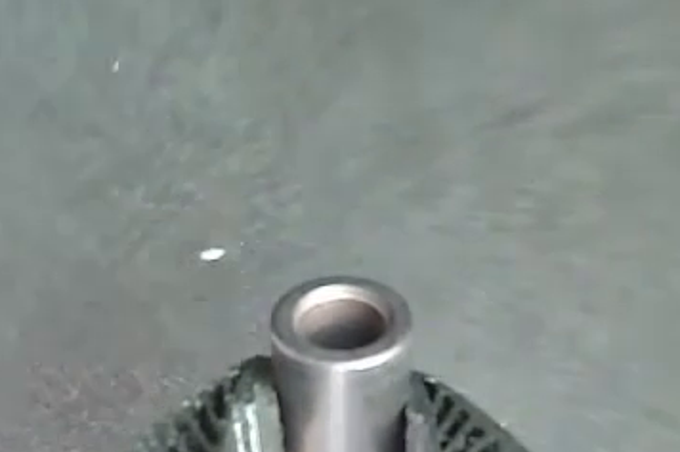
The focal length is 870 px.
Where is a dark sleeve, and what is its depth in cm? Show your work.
Position in the image: (342, 422)
Edges: (281, 410), (403, 410)
Size in pixels = 403 − 281 = 122 px
Actual size ≈ 1.7 cm
Depth = focal length × actual size / size in pixels = 870 × 1.7 / 122 = 12.1 cm
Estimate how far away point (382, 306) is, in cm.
12.3
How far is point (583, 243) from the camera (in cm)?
18.0
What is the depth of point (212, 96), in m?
0.17
